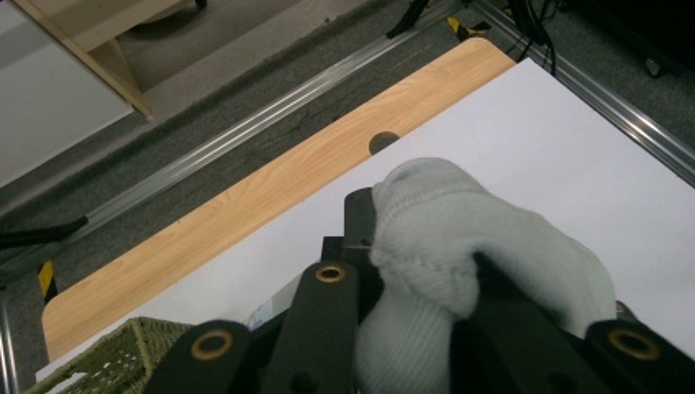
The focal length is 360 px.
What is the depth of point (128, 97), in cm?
127.2
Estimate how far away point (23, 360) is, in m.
1.133
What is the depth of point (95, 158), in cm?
130.8
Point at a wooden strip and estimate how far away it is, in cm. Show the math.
Pixel: (246, 214)
Edges: (44, 335), (490, 49)
Apparent size = √((490 − 44)² + (335 − 49)²) = 530 px
Actual size ≈ 78.6 cm
Distance from the camera = focal length × actual size / apparent size = 360 × 78.6 / 530 = 53.4 cm
